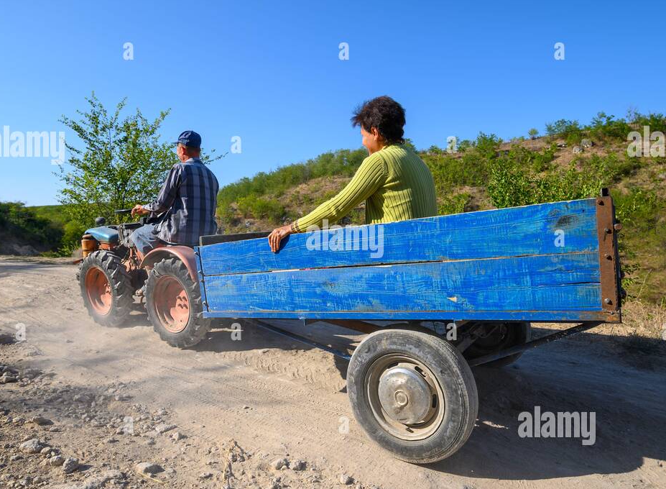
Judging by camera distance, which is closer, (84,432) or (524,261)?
(524,261)

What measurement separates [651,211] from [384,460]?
1493 centimetres

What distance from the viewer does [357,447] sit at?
2.95 metres

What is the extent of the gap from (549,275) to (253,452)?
2095 millimetres

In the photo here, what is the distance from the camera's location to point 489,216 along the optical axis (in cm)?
244

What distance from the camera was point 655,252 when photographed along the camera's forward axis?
12568 mm

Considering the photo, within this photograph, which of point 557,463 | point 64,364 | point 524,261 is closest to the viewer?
point 524,261

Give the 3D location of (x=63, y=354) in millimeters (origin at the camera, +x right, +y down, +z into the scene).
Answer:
(-2778, 1138, 4693)

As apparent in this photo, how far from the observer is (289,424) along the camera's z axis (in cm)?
329

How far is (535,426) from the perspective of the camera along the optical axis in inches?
130

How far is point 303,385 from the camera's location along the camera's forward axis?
404cm

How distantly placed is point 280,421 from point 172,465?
875 mm

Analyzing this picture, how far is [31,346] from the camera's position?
4852 mm

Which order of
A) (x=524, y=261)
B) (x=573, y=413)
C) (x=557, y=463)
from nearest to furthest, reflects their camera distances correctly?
(x=524, y=261)
(x=557, y=463)
(x=573, y=413)

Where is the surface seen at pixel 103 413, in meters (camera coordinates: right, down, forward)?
(-1.72, 1.27, 3.37)

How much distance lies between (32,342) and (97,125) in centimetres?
1101

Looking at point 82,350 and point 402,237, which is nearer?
point 402,237

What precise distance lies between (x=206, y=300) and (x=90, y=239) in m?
3.40

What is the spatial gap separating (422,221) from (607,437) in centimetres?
221

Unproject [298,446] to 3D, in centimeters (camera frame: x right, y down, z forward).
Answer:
(-23, 135, 296)

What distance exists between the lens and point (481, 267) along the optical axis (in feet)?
8.10

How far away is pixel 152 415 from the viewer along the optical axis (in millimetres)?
3383

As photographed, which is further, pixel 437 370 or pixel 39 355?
pixel 39 355
